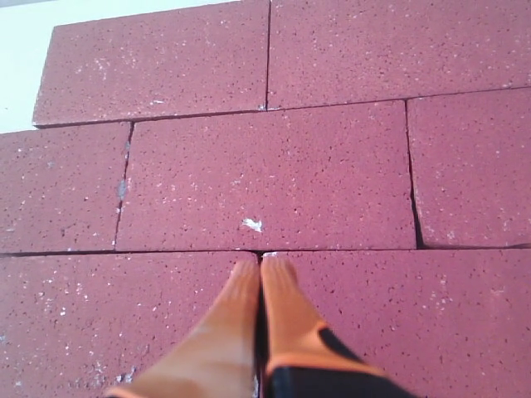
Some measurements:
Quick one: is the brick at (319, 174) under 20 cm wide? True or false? True.
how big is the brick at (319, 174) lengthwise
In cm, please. around 23.2 cm
